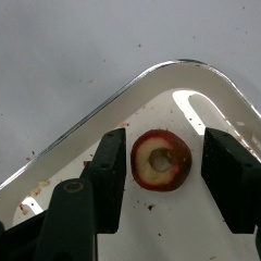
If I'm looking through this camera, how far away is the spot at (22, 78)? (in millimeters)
148 millimeters.
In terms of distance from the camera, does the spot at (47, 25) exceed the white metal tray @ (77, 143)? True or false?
True.
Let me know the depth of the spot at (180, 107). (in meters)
0.12 meters.
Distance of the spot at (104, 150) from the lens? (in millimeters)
83 millimeters.
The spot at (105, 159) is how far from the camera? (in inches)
3 inches.
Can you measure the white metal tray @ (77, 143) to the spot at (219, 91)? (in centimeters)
8 centimeters.
